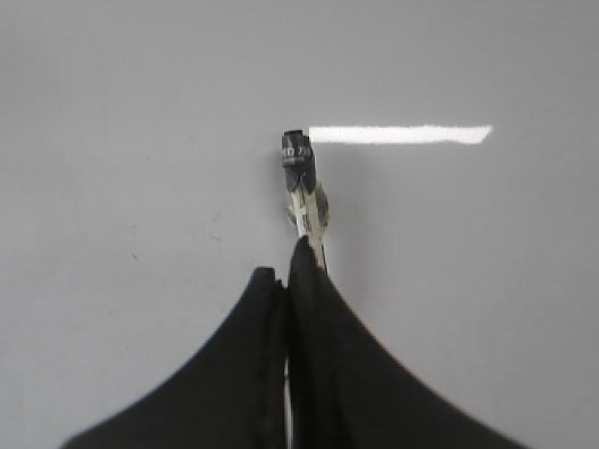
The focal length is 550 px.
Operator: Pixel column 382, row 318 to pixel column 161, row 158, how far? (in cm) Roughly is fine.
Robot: Roughly 19 cm in a straight line.
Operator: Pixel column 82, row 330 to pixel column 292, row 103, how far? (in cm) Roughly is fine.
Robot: Roughly 22 cm in a straight line.
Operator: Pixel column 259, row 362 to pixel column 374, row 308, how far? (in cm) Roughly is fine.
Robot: Roughly 33 cm in a straight line.
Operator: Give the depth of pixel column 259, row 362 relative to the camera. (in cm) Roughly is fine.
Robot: 8 cm from the camera.
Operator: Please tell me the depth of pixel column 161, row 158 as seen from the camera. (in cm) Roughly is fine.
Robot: About 38 cm from the camera.
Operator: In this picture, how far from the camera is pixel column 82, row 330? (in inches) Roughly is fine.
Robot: 16 in from the camera.
